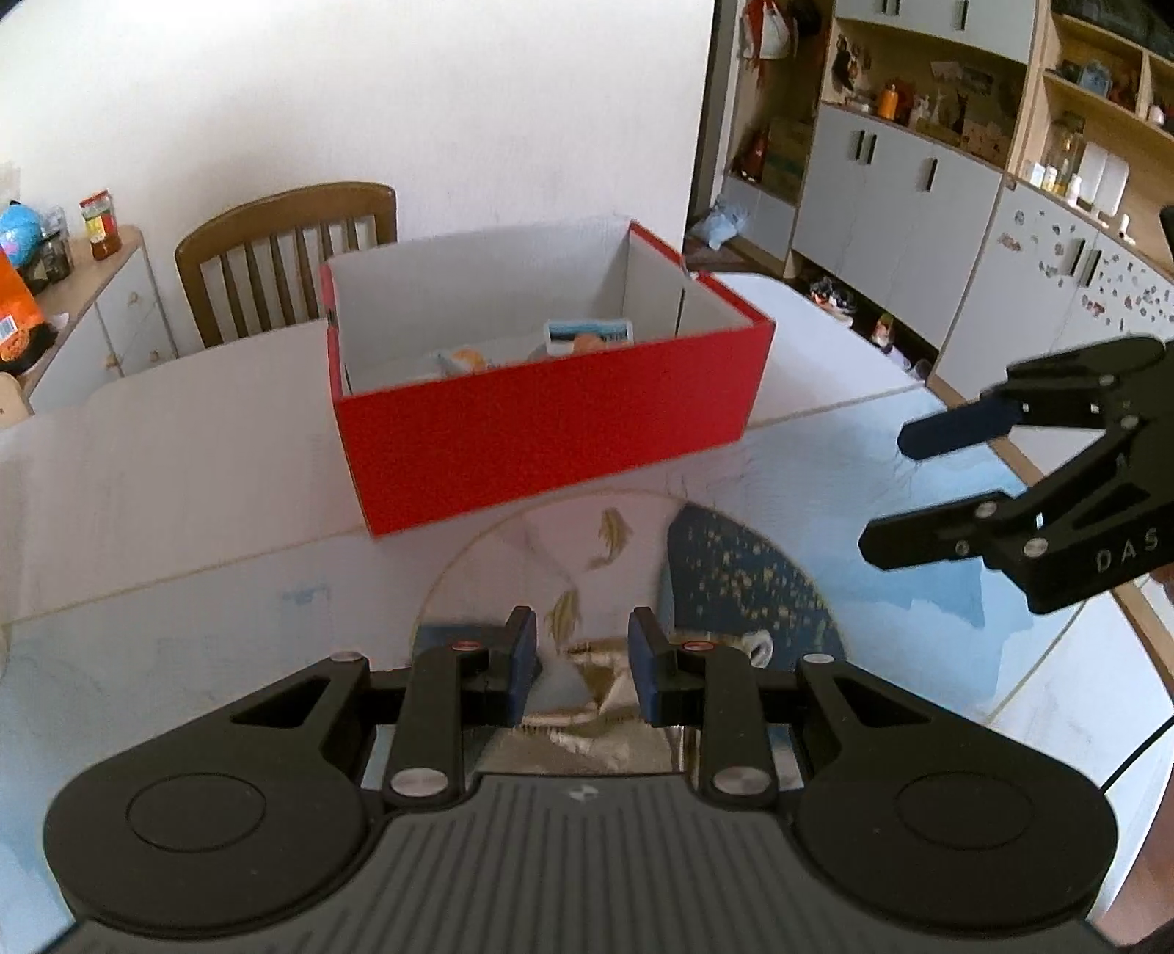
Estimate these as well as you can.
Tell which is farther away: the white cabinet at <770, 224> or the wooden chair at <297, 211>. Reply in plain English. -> Between the white cabinet at <770, 224> and the wooden chair at <297, 211>, the greater distance from the camera belongs to the white cabinet.
